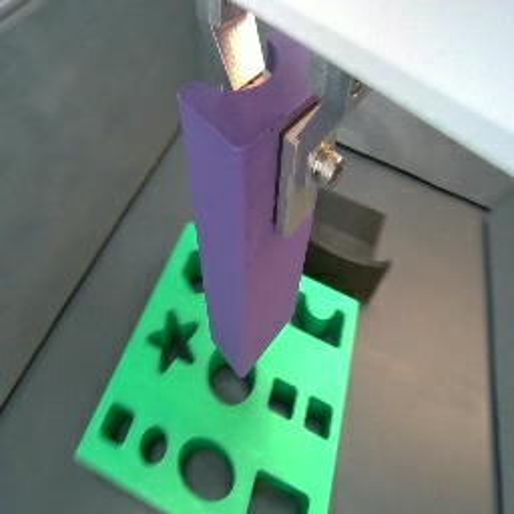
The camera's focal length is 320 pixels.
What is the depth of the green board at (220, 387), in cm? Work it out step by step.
Physical size ≈ 22.5 cm
Edge pixels: (129, 345), (336, 442)
Apparent size = √((336 − 129)² + (442 − 345)²) = 229 px
Distance = focal length × physical size / apparent size = 320 × 22.5 / 229 = 31.4 cm
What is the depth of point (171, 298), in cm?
36.2
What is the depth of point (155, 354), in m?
0.332
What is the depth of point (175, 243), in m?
0.455
